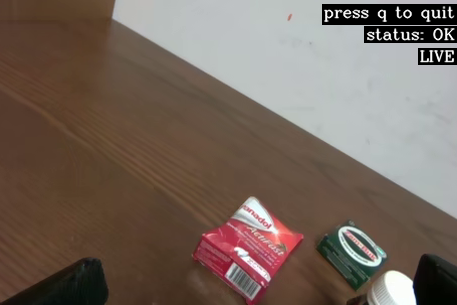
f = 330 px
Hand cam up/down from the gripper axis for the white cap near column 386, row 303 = down
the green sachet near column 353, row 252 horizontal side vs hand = right
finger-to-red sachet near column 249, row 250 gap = 8 inches
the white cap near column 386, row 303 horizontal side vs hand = right
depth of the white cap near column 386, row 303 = 8 inches
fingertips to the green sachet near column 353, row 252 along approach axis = 8 inches
